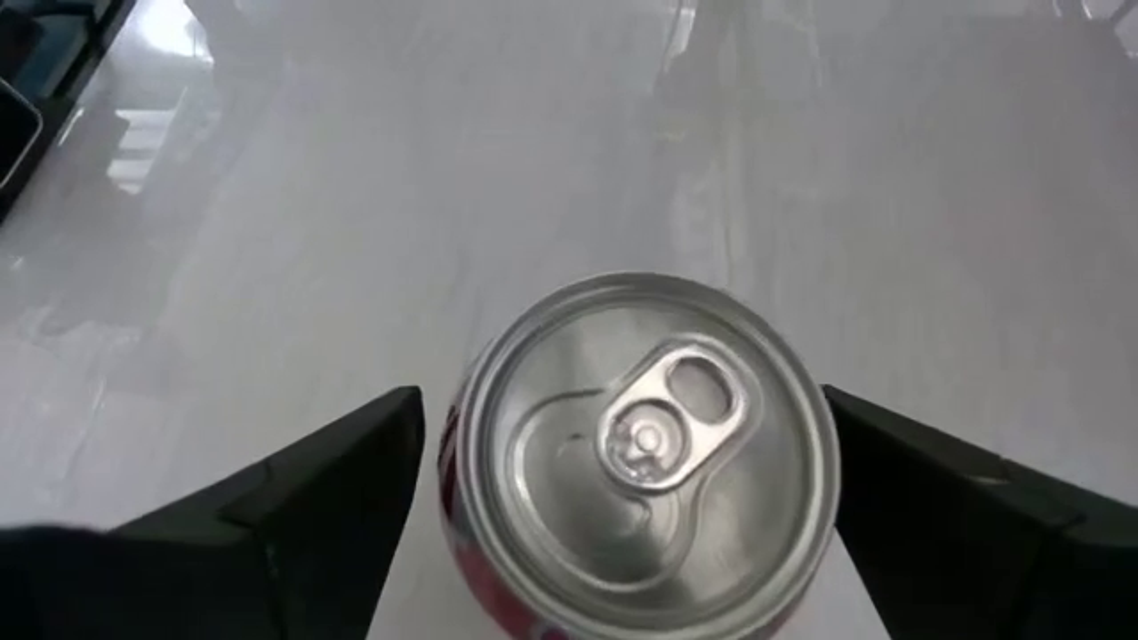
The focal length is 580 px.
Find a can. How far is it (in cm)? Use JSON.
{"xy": [637, 452], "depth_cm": 8.0}
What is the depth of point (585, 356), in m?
0.087
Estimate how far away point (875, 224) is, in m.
0.247
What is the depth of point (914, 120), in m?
0.270
